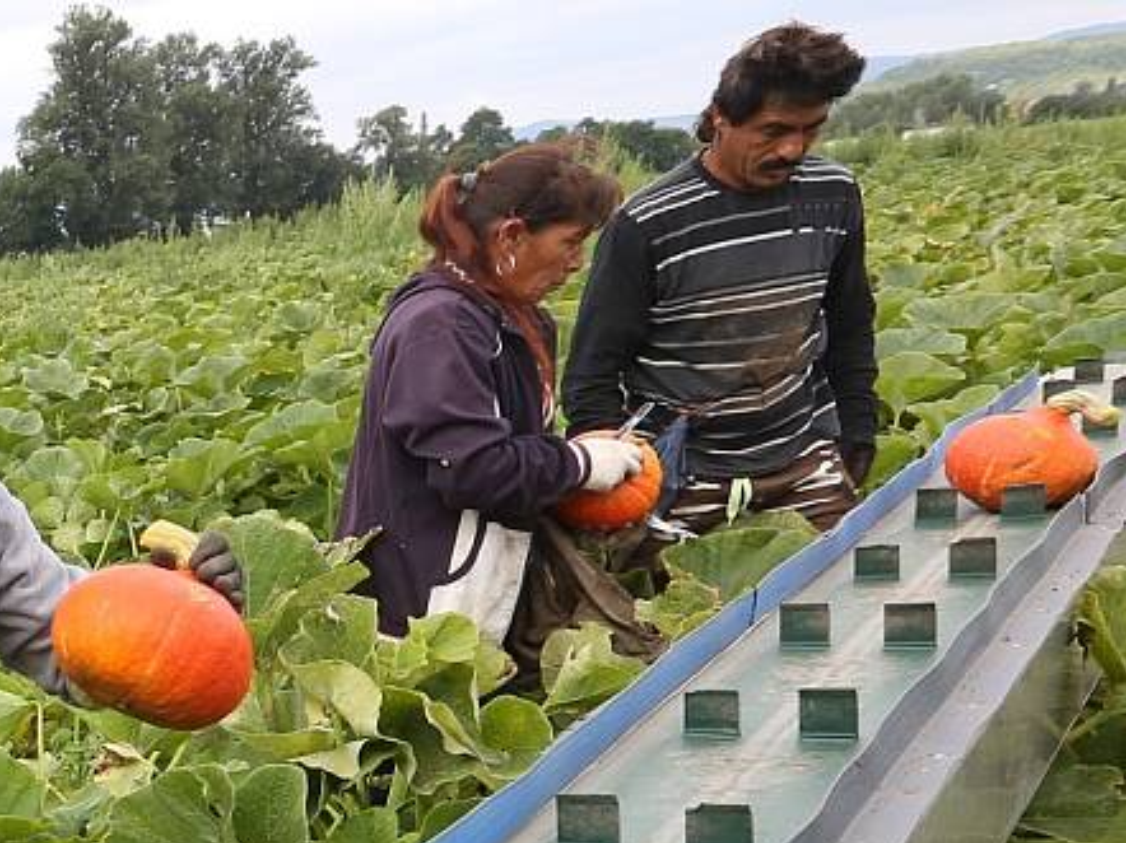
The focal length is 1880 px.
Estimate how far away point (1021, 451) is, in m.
2.621
